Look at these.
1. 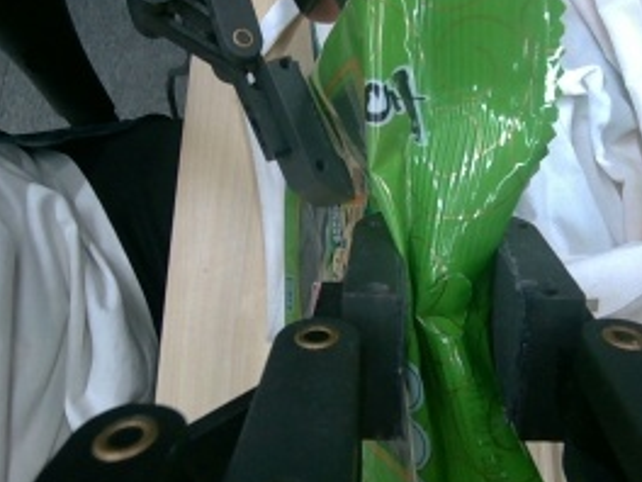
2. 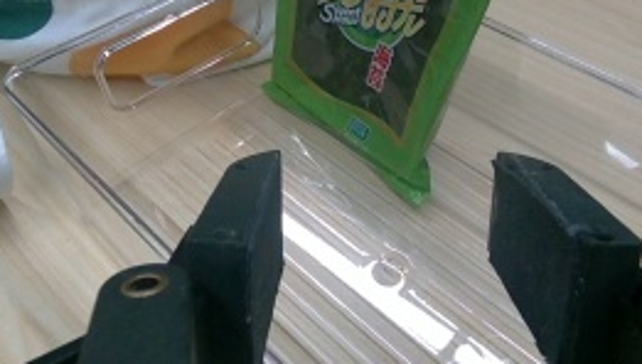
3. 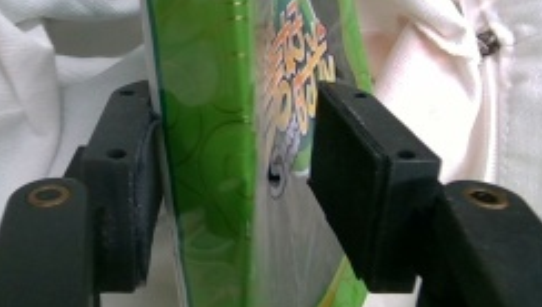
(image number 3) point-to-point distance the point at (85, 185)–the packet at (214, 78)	1.1 inches.
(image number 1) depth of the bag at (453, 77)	2.9 inches.
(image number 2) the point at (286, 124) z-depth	11.2 inches.
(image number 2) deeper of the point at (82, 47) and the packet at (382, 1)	The point at (82, 47).
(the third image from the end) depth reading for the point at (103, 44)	45.0 inches.
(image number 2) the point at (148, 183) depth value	10.3 inches.
